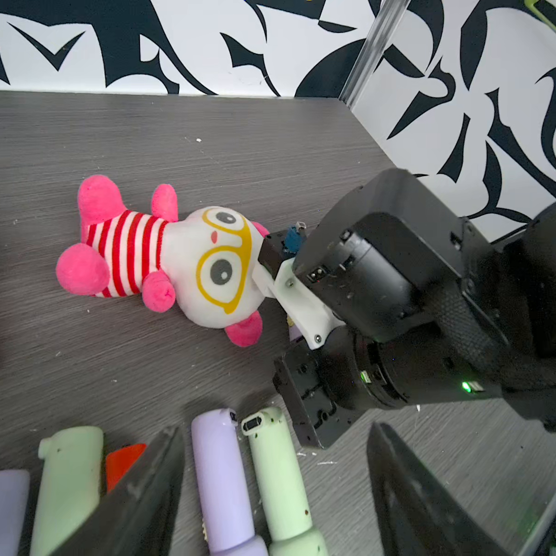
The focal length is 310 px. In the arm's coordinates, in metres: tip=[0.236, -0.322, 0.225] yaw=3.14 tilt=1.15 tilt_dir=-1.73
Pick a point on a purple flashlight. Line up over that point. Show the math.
Purple flashlight: pixel (220, 481)
Spot straight below the gripper: (186, 493)
Error right in the picture ≈ 0.019 m
Error up in the picture ≈ 0.005 m
Picture right, in the arm's axes = (cos(yaw), sin(yaw)) = (cos(3.14), sin(3.14)) = (-1.000, 0.002)
Picture up, in the arm's axes = (-sin(yaw), cos(yaw)) = (-0.002, -1.000)
Move = error right · picture right + error up · picture up = 0.019 · (-1.000, 0.002) + 0.005 · (-0.002, -1.000) = (-0.019, -0.005) m
New position = tip + move = (0.236, -0.322) + (-0.019, -0.005) = (0.217, -0.327) m
Length of the move = √((-0.019)² + (-0.005)²) = 0.01965 m
Lined up before moving (within 0.02 m)? 0.01965 < 0.02, so yes
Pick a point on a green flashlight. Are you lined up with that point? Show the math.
Green flashlight: pixel (278, 481)
Spot straight below the gripper: (186, 493)
Error right in the picture ≈ 0.068 m
Error up in the picture ≈ 0.007 m
Picture right, in the arm's axes = (cos(yaw), sin(yaw)) = (cos(3.14), sin(3.14)) = (-1.000, 0.002)
Picture up, in the arm's axes = (-sin(yaw), cos(yaw)) = (-0.002, -1.000)
Move = error right · picture right + error up · picture up = 0.068 · (-1.000, 0.002) + 0.007 · (-0.002, -1.000) = (-0.068, -0.007) m
New position = tip + move = (0.236, -0.322) + (-0.068, -0.007) = (0.168, -0.329) m
Length of the move = √((-0.068)² + (-0.007)²) = 0.068 m
Lined up (within 0.02 m)? 0.068 ≥ 0.02, so no
